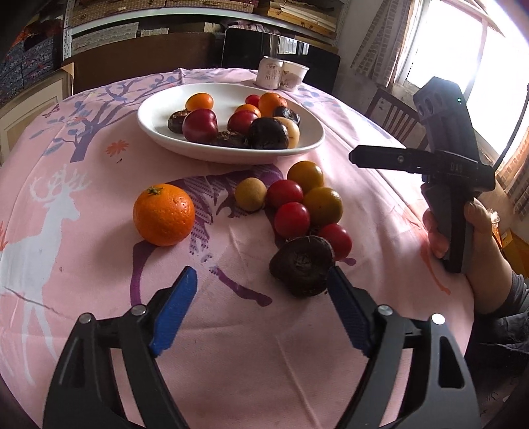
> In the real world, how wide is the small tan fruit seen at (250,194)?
approx. 27 mm
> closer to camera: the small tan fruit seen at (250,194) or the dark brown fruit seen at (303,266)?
the dark brown fruit
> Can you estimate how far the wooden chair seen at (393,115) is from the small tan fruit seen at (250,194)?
approx. 997 mm
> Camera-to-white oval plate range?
approx. 220 mm
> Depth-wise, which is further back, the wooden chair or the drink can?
the wooden chair
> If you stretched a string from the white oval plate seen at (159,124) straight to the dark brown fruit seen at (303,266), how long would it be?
approx. 240 mm
